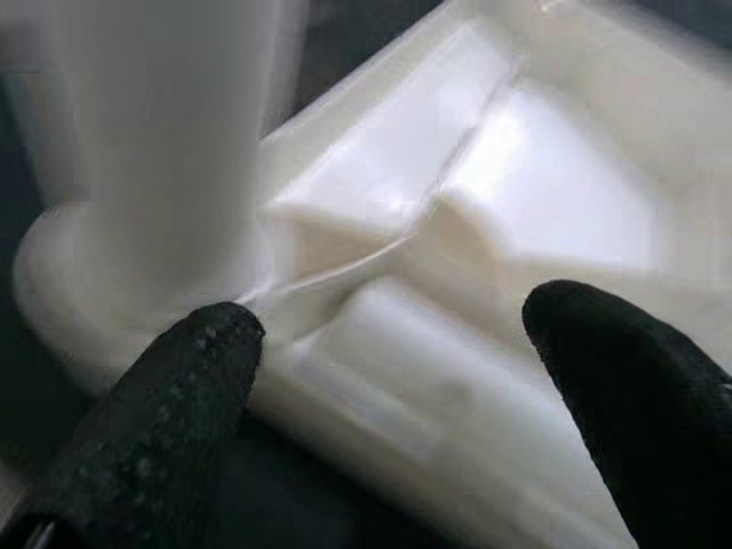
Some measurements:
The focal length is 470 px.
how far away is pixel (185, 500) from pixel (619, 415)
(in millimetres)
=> Around 66 mm, point to point.
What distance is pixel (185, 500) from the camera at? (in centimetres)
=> Somewhere near 6.4 cm.
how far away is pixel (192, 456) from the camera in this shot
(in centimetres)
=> Pixel (192, 456) sits about 6.7 cm away.
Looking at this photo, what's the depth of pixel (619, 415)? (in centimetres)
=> Roughly 7.2 cm from the viewpoint.
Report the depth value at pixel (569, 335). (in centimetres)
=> Pixel (569, 335) sits about 8.8 cm away.
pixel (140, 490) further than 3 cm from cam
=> Yes.
